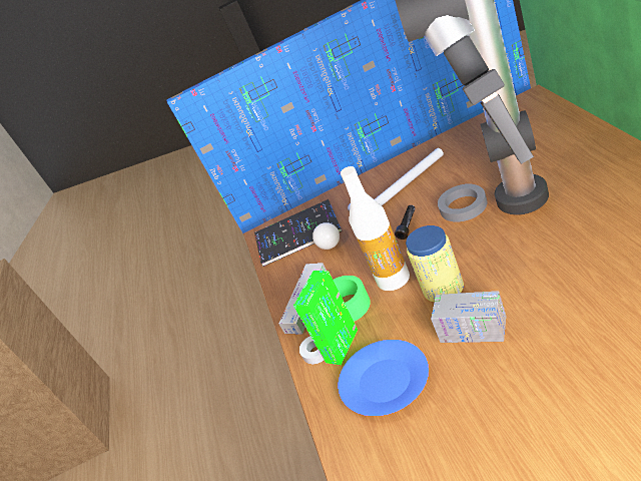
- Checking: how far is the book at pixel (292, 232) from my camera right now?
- 1.71 meters
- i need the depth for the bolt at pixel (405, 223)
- 1.54 meters
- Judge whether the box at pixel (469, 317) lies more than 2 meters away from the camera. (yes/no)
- No
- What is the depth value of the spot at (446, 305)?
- 1.22 meters
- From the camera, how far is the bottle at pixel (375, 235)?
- 1.32 meters
